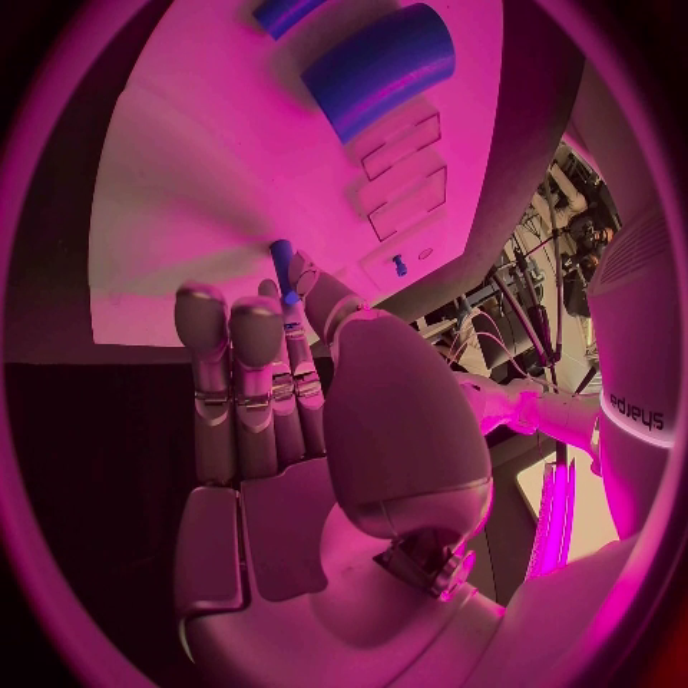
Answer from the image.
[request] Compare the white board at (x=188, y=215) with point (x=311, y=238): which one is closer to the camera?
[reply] the white board at (x=188, y=215)
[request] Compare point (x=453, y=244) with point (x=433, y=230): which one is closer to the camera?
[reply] point (x=433, y=230)
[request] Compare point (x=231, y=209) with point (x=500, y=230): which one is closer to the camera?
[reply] point (x=231, y=209)
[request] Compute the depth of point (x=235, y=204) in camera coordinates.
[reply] approximately 10.2 cm
